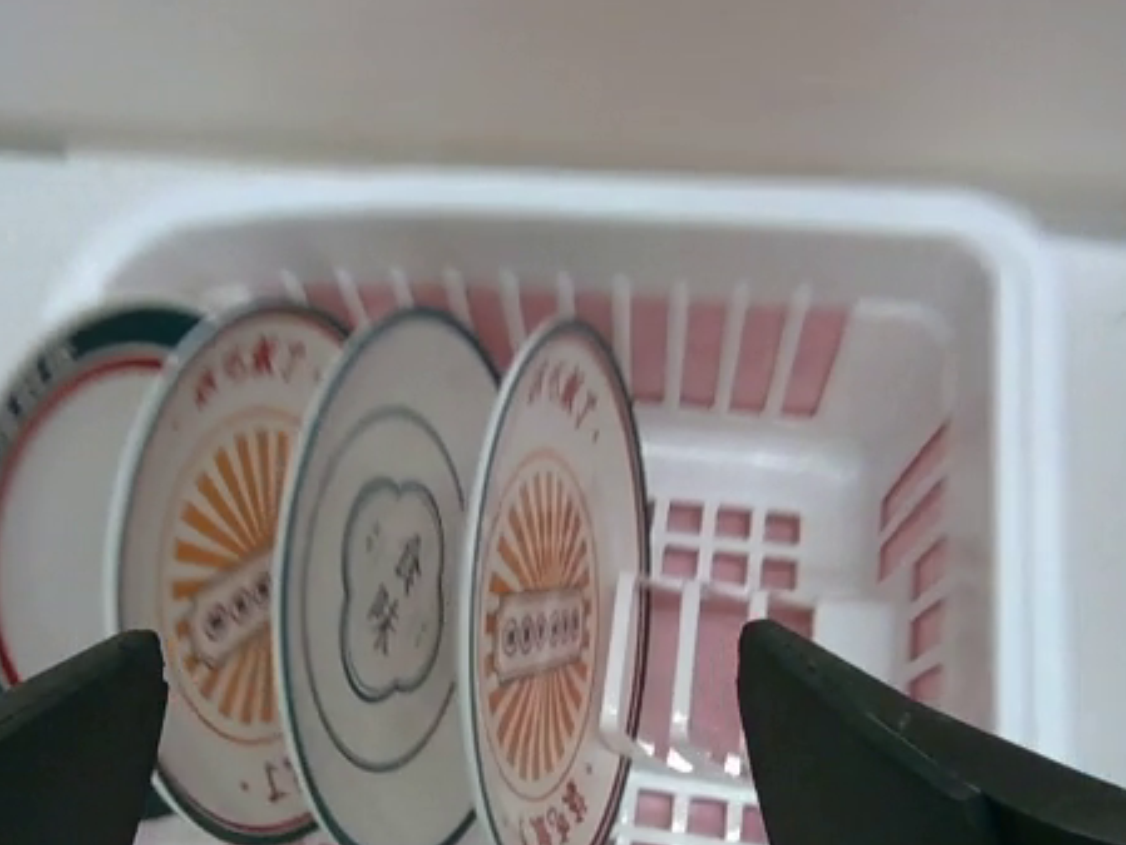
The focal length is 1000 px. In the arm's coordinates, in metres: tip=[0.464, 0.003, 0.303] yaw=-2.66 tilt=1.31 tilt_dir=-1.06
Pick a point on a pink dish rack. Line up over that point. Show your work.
Pink dish rack: pixel (1019, 412)
Where the gripper would land: (543, 813)
Offset right in the picture: about 0.139 m
Offset up in the picture: about 0.092 m
Picture right, in the arm's axes = (cos(yaw), sin(yaw)) = (cos(-2.66), sin(-2.66)) = (-0.886, -0.463)
Picture up, in the arm's axes = (-sin(yaw), cos(yaw)) = (0.463, -0.886)
Move = offset right * picture right + offset up * picture up = 0.139 * (-0.886, -0.463) + 0.092 * (0.463, -0.886) = (-0.081, -0.146) m
New position = tip + move = (0.464, 0.003) + (-0.081, -0.146) = (0.383, -0.143) m
Length of the move = sqrt((-0.081)^2 + (-0.146)^2) = 0.167 m
Lined up already (within 0.02 m)? 0.167 >= 0.02, so no
